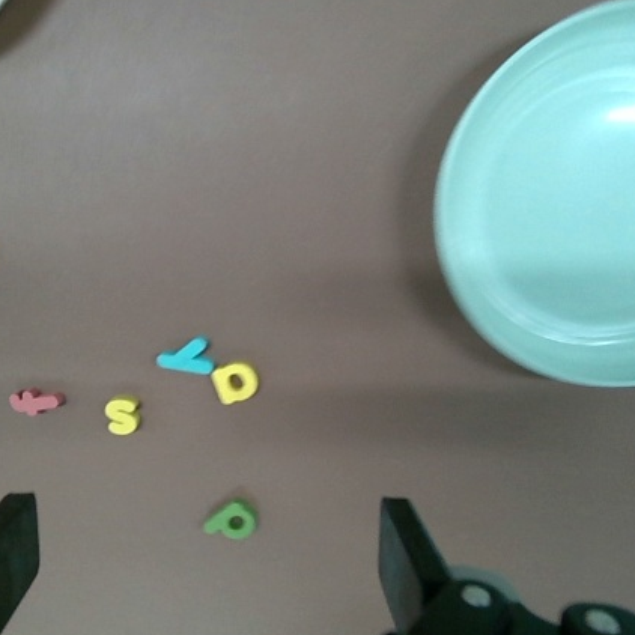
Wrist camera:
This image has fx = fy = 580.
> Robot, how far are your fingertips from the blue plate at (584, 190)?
27.4 cm
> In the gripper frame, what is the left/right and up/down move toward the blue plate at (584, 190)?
right 19.5 cm / up 10.1 cm
